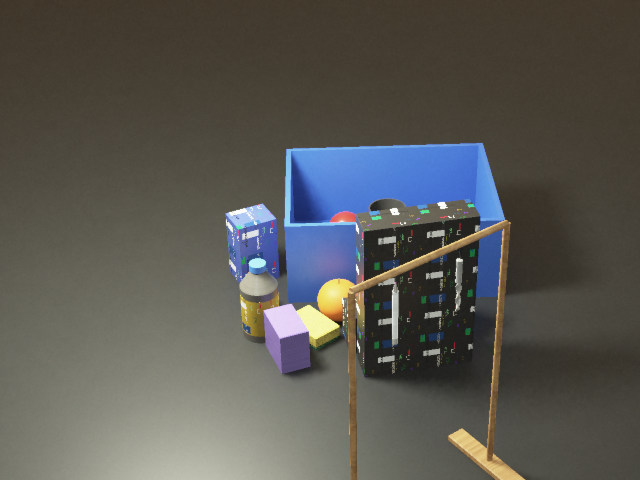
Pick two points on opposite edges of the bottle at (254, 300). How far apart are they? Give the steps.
Actual span ~ 6.5 cm
Edge pixels: (241, 302), (278, 299)
Span in the image = sqrt((278 - 241)**2 + (302 - 299)**2) = 37 px
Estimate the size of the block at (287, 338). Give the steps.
Actual span ~ 11.4 cm
Edge pixels: (280, 307), (294, 370)
Span in the image = sqrt((294 - 280)**2 + (370 - 307)**2) = 65 px
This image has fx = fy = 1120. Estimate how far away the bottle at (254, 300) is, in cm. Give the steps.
Depth = focal length * actual span / span in the image = 1120 * 6.5 / 37 = 196.8 cm
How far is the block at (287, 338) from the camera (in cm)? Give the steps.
Depth = focal length * actual span / span in the image = 1120 * 11.4 / 65 = 196.4 cm
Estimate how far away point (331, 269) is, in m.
2.089
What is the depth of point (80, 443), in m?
1.817
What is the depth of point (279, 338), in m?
1.910
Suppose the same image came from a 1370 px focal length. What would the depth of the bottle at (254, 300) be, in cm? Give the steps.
Depth = focal length * actual span / span in the image = 1370 * 6.5 / 37 = 240.7 cm
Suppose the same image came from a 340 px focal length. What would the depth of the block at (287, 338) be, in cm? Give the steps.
Depth = focal length * actual span / span in the image = 340 * 11.4 / 65 = 59.6 cm
